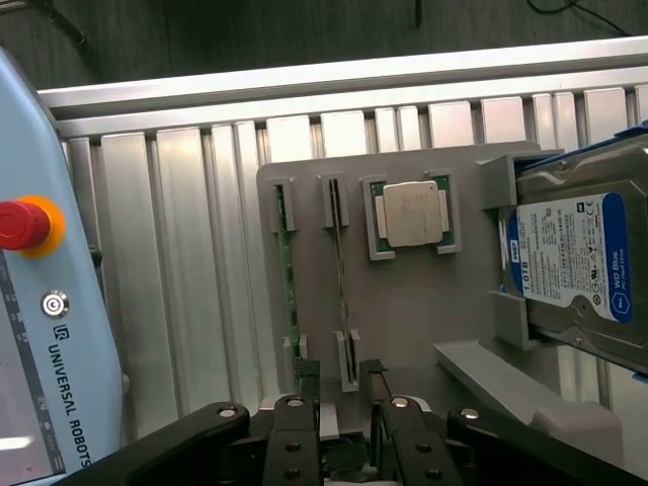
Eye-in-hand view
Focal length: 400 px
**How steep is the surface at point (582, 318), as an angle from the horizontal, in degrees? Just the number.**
88

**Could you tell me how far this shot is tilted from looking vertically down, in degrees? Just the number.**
2

